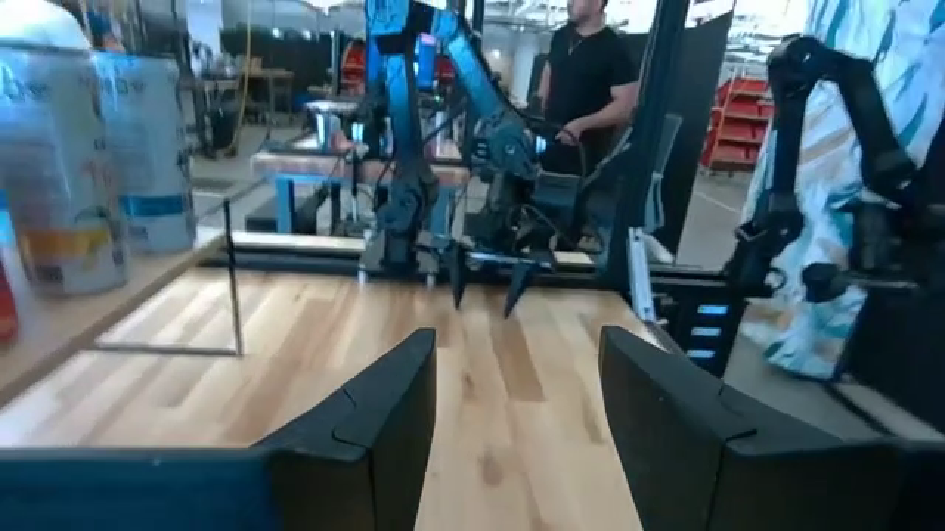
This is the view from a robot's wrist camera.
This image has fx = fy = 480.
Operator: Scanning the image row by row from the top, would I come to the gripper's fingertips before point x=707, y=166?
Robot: No.
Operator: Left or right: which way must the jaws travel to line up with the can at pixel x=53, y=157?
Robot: I'd say left.
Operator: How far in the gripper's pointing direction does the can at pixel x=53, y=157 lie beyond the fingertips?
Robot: 198 millimeters.
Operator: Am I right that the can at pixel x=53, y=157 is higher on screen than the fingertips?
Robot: Yes.
